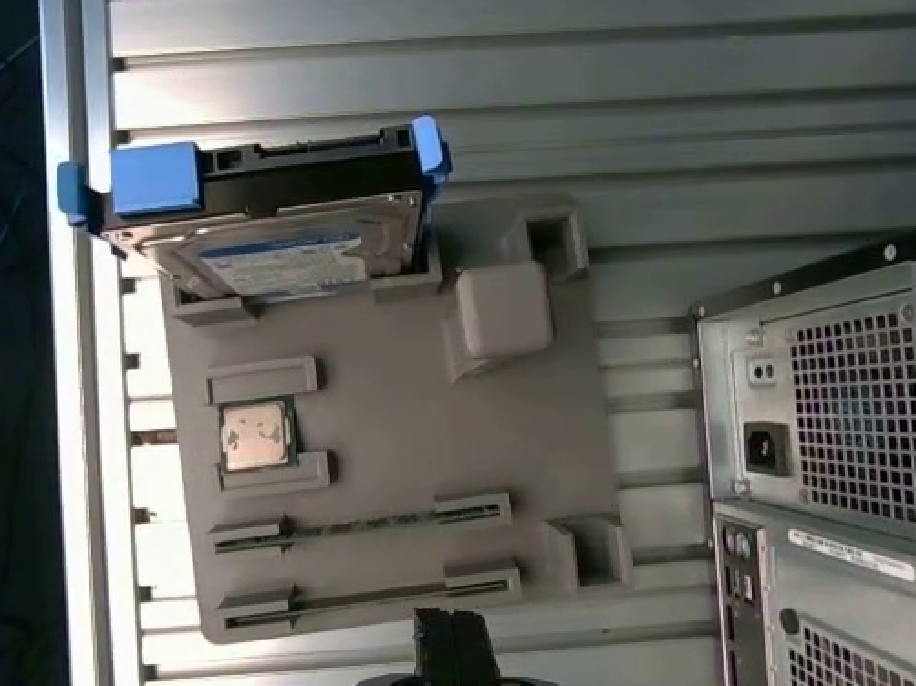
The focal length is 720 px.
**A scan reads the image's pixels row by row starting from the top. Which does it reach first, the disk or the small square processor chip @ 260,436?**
the disk

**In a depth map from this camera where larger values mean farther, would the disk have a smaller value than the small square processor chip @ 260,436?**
yes

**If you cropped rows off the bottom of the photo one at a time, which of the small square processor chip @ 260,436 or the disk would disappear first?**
the small square processor chip

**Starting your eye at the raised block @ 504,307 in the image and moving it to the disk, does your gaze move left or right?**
left

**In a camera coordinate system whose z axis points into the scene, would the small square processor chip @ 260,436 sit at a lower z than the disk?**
no

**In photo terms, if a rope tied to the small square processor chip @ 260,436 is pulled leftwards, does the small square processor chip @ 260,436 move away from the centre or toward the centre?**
away from the centre

